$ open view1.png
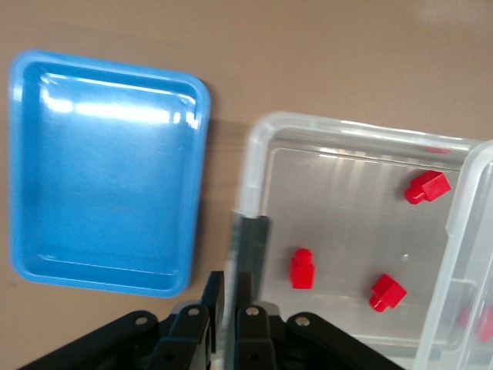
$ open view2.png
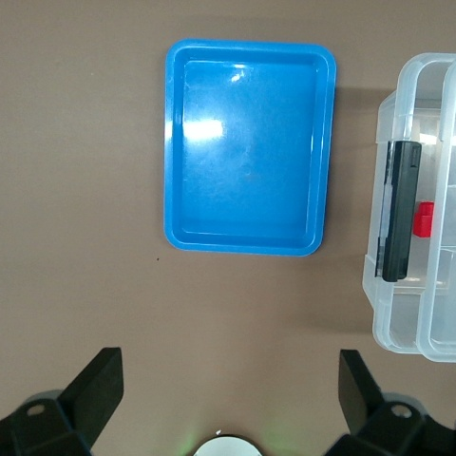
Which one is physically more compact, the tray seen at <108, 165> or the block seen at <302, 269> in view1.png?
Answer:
block
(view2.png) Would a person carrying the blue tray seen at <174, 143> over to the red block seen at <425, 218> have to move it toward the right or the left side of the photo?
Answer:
right
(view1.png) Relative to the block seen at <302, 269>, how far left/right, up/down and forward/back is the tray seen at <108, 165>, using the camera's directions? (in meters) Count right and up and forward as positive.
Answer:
[-0.288, 0.155, -0.004]
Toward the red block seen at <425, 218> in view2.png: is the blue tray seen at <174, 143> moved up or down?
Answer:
down
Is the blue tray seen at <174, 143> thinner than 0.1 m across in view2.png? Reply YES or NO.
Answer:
NO
